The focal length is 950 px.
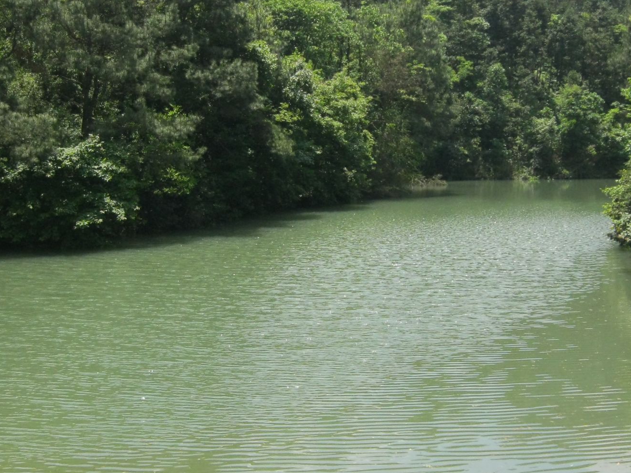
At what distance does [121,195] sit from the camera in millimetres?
29582

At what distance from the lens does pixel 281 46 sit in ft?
140

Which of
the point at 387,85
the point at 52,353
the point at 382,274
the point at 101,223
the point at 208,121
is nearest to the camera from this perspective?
the point at 52,353

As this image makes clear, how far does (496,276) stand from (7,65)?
16.2 metres

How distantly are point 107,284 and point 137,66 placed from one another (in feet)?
33.7

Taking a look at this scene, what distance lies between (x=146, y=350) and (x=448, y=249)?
1401cm

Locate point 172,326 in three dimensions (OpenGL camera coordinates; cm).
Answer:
(-258, -163, -1721)

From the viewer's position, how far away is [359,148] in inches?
1754

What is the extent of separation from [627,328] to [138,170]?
19.1 meters

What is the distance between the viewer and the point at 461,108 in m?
61.9

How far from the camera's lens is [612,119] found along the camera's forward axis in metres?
62.5

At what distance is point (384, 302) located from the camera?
63.3 feet

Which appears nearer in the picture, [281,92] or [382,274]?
[382,274]

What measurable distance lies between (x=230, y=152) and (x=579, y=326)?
880 inches

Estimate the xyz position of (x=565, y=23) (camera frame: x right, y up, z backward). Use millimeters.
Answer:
(18718, 16006, -70712)

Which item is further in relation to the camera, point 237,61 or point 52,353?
point 237,61

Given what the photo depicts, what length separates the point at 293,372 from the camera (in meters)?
13.7

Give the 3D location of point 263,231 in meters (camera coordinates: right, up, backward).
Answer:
(-1.85, 0.17, -33.55)

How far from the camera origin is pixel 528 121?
65.4 metres

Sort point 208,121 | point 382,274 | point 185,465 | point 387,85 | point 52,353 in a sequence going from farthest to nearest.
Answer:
point 387,85 > point 208,121 > point 382,274 > point 52,353 > point 185,465

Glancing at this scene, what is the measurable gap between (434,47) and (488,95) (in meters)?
9.78

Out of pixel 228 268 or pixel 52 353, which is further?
pixel 228 268

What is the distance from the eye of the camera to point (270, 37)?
139 feet
